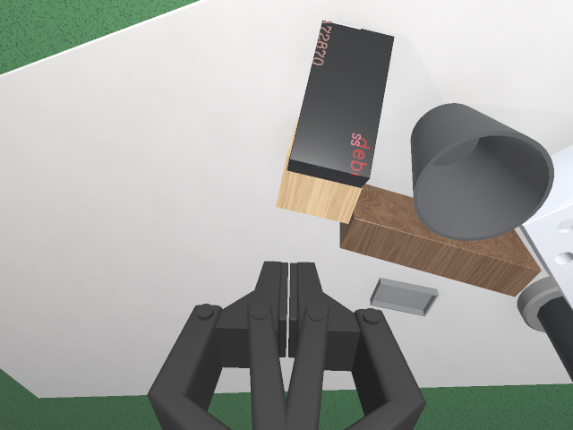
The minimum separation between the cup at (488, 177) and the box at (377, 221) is 3.0 centimeters.
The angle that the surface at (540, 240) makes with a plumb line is 90°.
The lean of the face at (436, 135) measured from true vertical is 8°.
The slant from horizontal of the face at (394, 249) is 0°.
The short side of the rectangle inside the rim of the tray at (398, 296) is 3.9 centimeters.
